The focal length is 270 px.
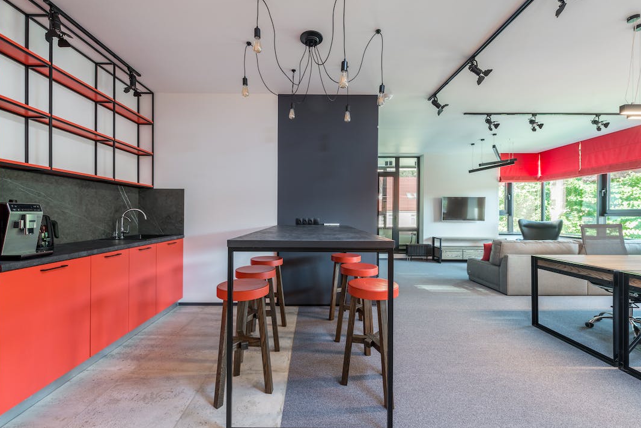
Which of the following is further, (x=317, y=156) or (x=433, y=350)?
(x=317, y=156)

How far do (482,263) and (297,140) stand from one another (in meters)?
3.79

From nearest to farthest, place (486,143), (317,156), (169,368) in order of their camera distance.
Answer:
(169,368) → (317,156) → (486,143)

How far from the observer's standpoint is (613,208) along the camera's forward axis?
579 centimetres

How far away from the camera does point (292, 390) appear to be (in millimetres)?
1799

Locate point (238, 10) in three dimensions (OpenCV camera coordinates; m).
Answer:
(-0.64, -1.59, 2.10)

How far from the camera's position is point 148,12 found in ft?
6.91

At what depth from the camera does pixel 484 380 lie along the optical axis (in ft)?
6.40

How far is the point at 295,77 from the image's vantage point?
3148 millimetres

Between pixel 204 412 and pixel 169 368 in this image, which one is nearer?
pixel 204 412

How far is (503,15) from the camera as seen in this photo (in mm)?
2188

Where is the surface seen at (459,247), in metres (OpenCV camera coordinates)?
(3.58, 0.87, 7.08)

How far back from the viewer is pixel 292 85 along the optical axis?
334 cm

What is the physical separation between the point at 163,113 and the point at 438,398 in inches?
163

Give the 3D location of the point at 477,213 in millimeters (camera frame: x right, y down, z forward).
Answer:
(4235, -22, 7424)

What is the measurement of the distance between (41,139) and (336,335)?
9.87ft

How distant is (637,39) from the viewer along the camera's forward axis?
2.52 meters

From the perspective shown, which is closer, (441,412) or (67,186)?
(441,412)

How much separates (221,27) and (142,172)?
7.05ft

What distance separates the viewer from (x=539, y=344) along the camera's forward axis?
99.7 inches

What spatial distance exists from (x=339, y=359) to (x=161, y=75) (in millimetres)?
3534

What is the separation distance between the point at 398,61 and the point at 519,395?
2998 mm

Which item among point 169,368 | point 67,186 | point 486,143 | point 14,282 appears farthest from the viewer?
point 486,143
